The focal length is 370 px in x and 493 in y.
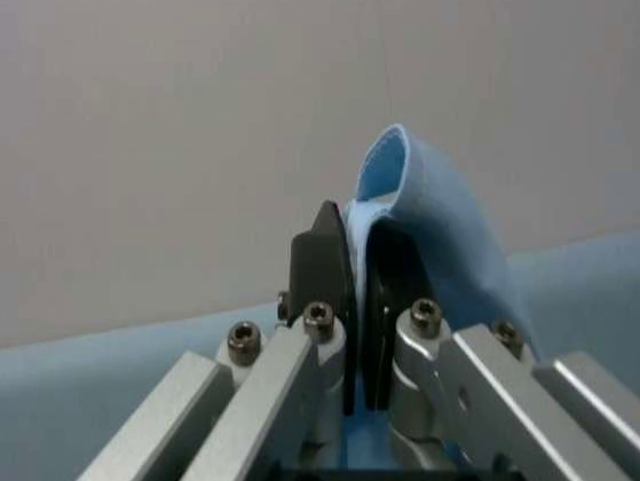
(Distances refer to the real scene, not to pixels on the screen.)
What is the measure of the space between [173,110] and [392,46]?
40.1 cm

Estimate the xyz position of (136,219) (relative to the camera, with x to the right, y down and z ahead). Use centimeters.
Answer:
(-33.7, -2.9, 66.9)

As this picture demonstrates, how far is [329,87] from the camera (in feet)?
2.13

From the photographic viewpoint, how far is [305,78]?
650 mm

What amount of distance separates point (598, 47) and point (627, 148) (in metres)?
0.14

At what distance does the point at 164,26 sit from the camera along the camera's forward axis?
0.65 metres

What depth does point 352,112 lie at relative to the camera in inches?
25.73

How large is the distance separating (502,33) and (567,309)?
361 millimetres

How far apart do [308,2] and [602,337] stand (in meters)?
0.60

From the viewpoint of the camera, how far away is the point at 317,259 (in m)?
0.12

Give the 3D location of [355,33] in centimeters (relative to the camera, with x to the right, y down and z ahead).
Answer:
(6.1, -26.9, 63.9)

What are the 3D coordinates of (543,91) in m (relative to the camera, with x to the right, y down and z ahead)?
(0.391, -0.197, 0.654)

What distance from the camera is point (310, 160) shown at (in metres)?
0.66

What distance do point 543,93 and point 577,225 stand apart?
0.616 ft

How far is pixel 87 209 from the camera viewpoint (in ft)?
2.19

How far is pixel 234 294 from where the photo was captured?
68.5 cm

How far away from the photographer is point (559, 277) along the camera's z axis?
56.6 cm

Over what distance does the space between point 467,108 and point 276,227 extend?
1.234 feet
